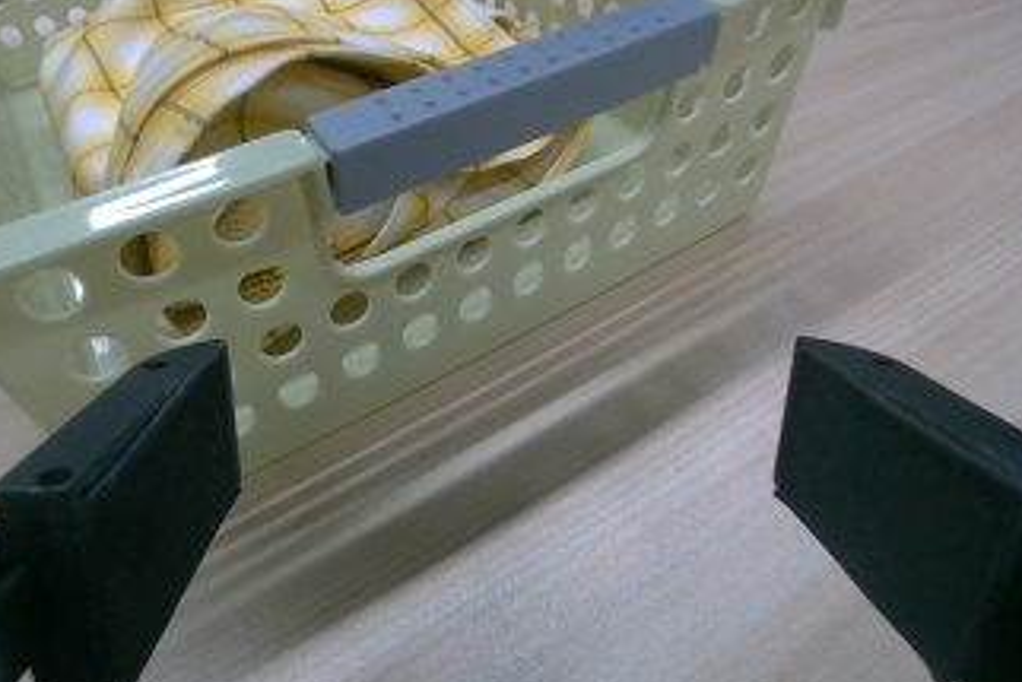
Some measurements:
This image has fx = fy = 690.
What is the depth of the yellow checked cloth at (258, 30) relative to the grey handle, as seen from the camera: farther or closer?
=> farther
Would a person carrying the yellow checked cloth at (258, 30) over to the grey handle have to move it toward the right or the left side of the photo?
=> right
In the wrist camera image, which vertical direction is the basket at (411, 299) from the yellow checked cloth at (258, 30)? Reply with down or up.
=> down
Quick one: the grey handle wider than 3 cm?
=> no
